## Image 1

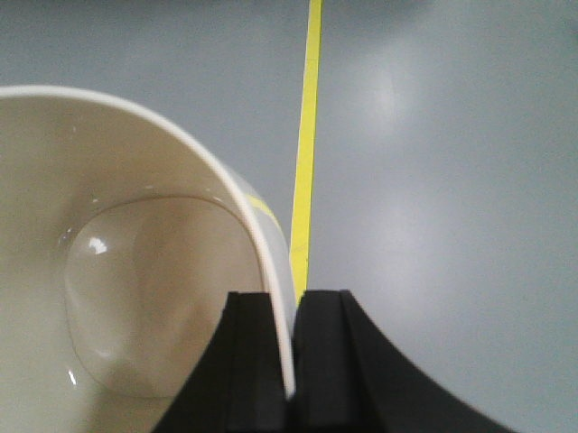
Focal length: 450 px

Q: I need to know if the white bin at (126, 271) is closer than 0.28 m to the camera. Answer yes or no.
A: Yes
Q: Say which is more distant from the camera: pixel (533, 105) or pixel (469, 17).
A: Pixel (469, 17) is the farther one.
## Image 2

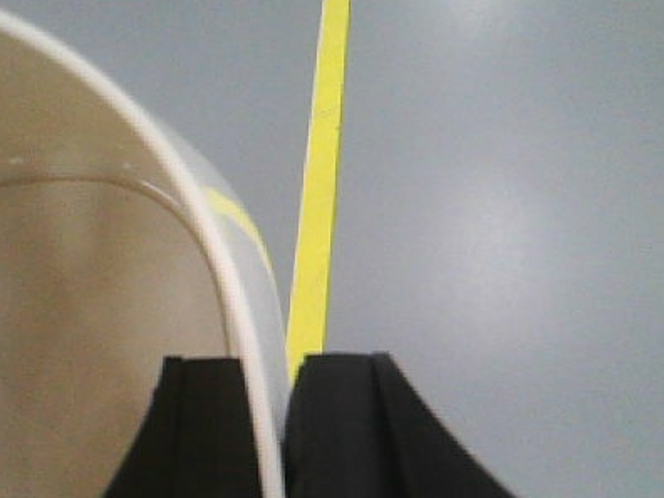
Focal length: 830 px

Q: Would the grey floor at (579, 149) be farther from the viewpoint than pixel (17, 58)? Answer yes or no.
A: Yes
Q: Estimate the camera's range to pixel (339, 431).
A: Pixel (339, 431) sits about 0.10 m away.
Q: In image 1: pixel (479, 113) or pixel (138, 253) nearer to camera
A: Pixel (138, 253) is closer to the camera.
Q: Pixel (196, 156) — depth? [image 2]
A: Roughly 0.14 m from the viewpoint.
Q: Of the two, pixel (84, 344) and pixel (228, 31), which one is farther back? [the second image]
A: Pixel (228, 31).
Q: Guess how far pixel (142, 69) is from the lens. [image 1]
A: It's about 1.80 m away.
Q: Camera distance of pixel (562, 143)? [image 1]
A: Estimated at 1.50 m.
